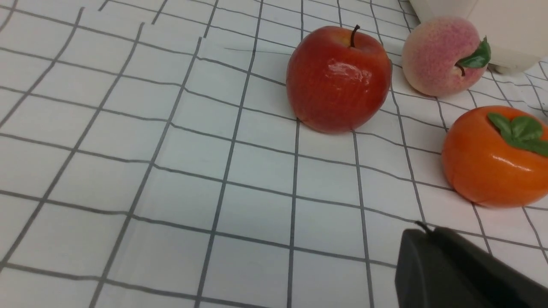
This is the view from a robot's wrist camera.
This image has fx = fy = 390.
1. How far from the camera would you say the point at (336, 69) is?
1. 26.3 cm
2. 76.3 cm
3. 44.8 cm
1
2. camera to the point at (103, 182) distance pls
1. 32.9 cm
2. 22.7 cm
2
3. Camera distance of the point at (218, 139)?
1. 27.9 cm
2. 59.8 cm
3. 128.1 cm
1
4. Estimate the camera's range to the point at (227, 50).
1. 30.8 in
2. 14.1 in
2
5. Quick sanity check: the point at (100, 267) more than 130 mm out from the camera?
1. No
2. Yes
2
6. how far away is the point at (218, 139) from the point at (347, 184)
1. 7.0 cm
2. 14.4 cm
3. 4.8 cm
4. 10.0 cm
4
